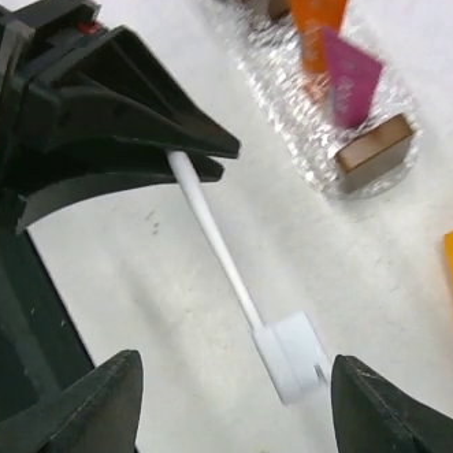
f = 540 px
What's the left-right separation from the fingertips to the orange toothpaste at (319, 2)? 5 centimetres right
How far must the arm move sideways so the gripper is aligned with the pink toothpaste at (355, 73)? 7 centimetres right
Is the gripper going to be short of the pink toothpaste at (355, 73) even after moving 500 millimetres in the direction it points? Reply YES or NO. NO
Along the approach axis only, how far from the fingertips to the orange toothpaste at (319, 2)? 29 centimetres
